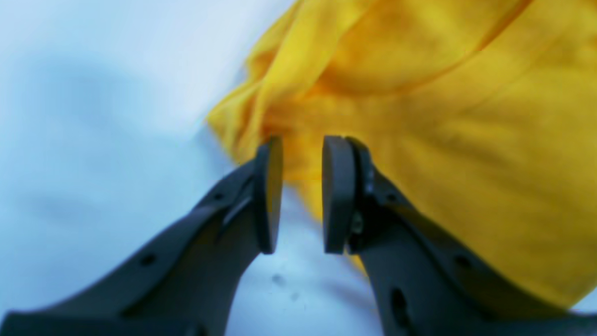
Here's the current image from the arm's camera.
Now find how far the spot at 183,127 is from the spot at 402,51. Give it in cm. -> 13.2 centimetres
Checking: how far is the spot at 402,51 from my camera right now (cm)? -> 14.2 centimetres
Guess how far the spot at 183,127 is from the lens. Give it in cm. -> 16.8 centimetres
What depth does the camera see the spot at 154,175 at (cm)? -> 17.9 centimetres
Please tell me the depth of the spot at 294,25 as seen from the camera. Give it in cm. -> 13.8 centimetres
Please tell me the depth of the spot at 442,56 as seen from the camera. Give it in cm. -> 14.1 centimetres
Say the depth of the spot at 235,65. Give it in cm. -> 15.5 centimetres
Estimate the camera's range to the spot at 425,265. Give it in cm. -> 6.1 centimetres
